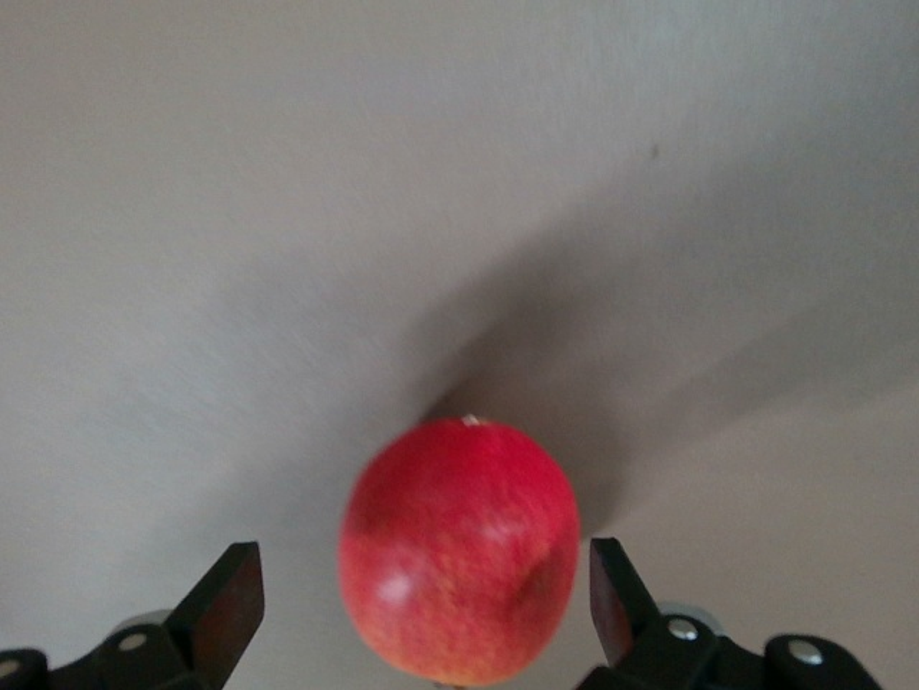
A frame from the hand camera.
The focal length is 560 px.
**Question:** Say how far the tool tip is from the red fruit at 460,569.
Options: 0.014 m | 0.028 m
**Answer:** 0.028 m

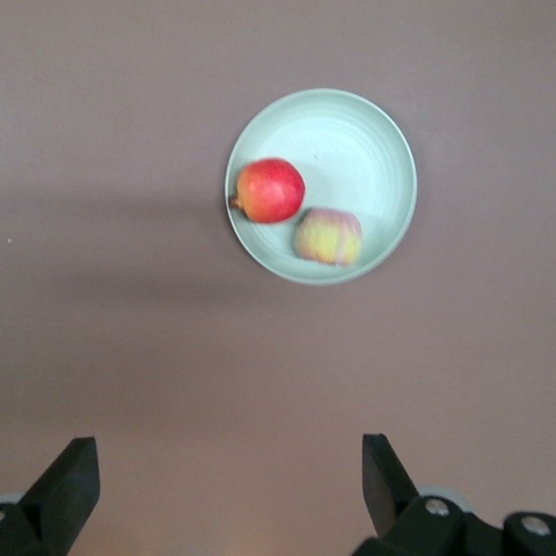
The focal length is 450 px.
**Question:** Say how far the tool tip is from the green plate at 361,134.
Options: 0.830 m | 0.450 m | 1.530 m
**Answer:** 0.450 m

